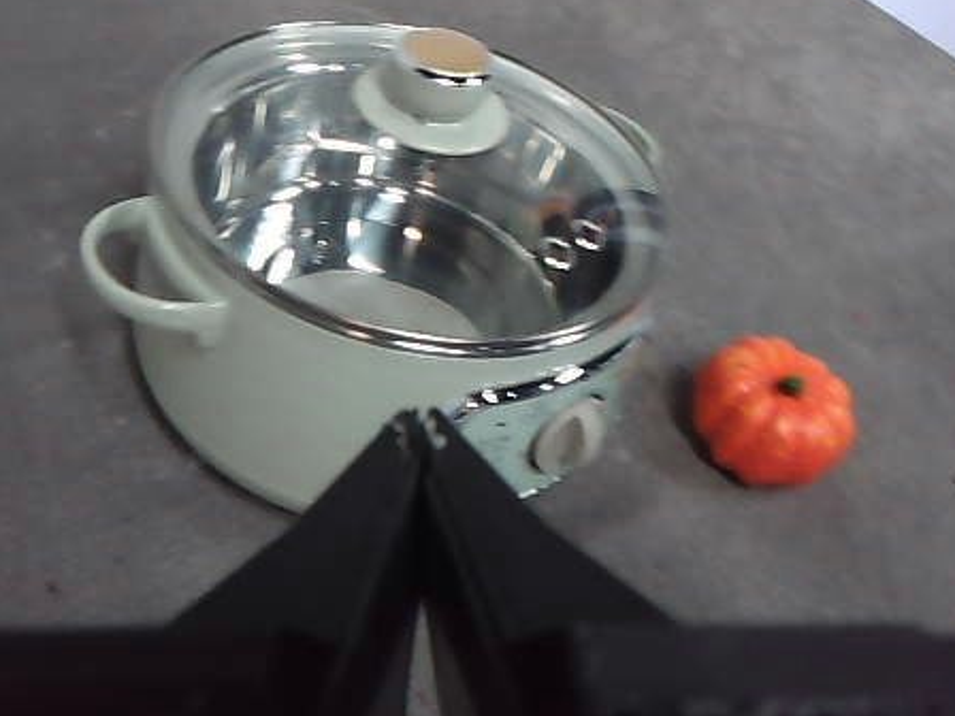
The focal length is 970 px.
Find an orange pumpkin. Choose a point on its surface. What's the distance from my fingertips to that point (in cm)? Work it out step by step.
Where the fingertips would meet: pixel (418, 442), depth ≈ 13.3 cm
Orange pumpkin: pixel (774, 414), depth ≈ 48.9 cm
Forward = object depth - fingertip depth = 48.9 - 13.3 = 35.6 cm
Right of the fingertips ≈ 17.9 cm
Down from the fingertips ≈ 5.8 cm
Distance = √(forward² + right² + down²) = √(35.6² + 17.9² + 5.8²) = 40.3 cm
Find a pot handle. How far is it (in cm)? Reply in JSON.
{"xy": [201, 318], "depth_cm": 37.2}
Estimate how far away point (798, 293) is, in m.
0.657
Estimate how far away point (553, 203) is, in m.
0.509
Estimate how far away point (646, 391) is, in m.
0.556
